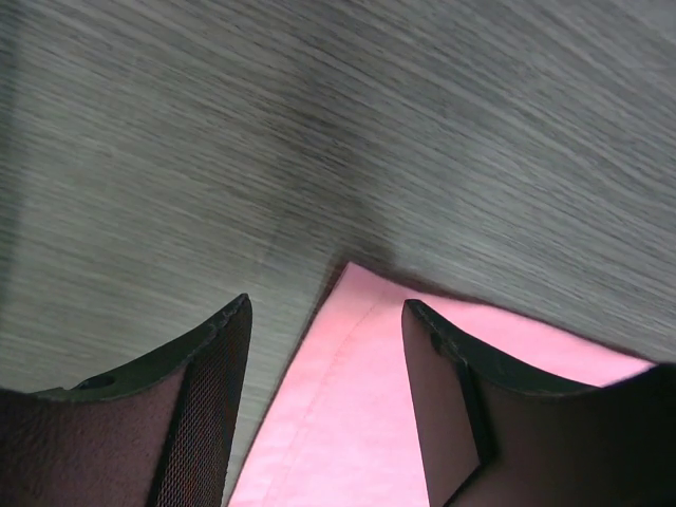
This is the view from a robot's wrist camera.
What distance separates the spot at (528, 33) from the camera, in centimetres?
12.8 cm.
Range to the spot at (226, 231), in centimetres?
14.9 cm.
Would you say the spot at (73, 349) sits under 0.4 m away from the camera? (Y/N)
Y.
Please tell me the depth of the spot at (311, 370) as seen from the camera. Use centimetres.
18.0 cm.
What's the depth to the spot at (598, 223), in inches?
6.3 in.
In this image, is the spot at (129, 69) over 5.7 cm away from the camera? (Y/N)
Y.
